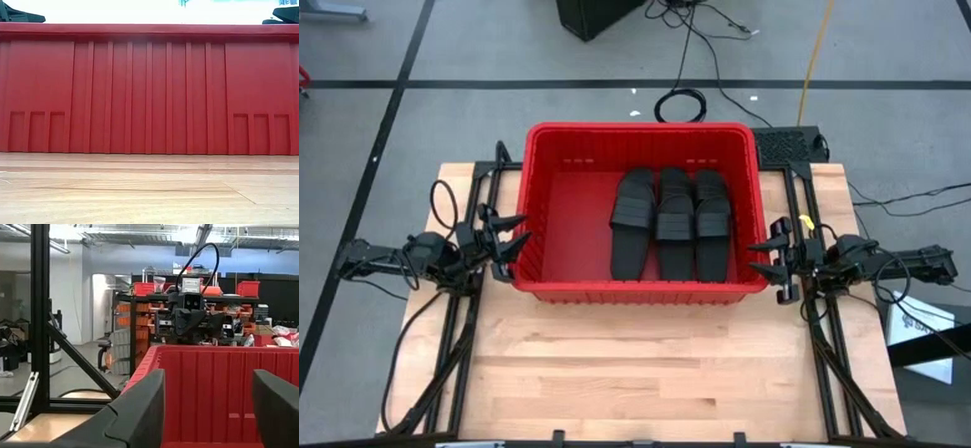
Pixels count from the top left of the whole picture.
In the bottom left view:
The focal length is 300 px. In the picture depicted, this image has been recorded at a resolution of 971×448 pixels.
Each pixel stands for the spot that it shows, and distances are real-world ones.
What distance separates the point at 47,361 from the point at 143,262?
16.388ft

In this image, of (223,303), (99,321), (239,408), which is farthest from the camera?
(99,321)

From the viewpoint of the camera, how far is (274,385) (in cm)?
8.5

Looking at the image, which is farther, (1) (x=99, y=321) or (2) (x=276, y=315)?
(1) (x=99, y=321)

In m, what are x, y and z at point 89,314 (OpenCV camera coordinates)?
(-1.140, -0.414, 5.789)

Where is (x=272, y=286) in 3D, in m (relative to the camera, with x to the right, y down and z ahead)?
(2.021, -0.814, 4.628)

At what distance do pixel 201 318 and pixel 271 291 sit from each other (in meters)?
4.517

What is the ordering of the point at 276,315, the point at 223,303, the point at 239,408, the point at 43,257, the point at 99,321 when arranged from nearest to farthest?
the point at 239,408, the point at 43,257, the point at 223,303, the point at 276,315, the point at 99,321

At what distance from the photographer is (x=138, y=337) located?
2.771m

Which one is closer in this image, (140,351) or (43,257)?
(43,257)

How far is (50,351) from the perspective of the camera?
2.610 feet

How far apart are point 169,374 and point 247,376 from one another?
158mm

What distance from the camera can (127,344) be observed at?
2.855 meters

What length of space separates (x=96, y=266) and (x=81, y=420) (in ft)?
17.131

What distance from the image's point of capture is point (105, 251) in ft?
18.519

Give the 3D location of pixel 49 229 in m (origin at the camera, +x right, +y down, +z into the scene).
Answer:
(-0.252, -0.272, 0.775)

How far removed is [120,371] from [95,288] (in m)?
3.166

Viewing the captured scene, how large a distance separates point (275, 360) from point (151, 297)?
6.421 feet

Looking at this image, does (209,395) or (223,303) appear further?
(223,303)

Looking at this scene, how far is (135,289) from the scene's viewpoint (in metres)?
2.773

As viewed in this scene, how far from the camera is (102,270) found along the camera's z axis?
5656 millimetres

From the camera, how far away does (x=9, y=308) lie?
18.566ft

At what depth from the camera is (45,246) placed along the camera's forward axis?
29.92 inches
